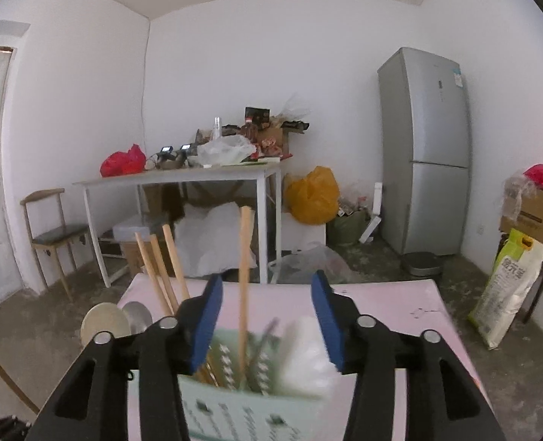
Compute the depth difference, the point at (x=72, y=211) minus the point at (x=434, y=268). Approx. 0.28 metres
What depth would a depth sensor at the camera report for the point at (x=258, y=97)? Approx. 1.93 metres
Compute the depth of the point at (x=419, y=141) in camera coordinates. Approx. 1.32 metres
